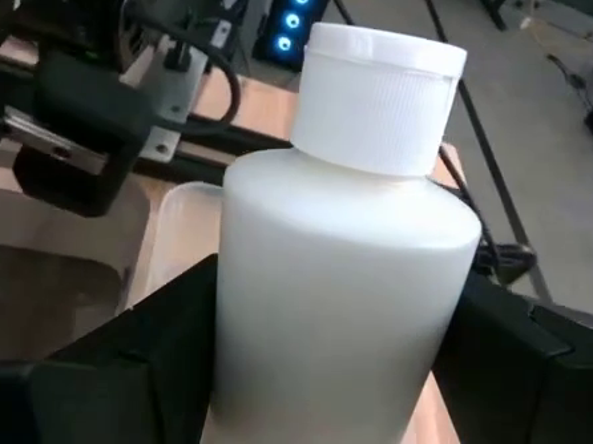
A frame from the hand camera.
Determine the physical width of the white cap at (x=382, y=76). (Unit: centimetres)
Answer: I'd put it at 2.7 centimetres.
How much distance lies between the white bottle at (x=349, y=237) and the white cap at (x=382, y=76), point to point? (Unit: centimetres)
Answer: 2.7 centimetres
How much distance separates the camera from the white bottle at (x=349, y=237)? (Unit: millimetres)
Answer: Roughly 68 millimetres.
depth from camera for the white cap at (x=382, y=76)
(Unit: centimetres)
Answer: Somewhere near 7.1 centimetres.
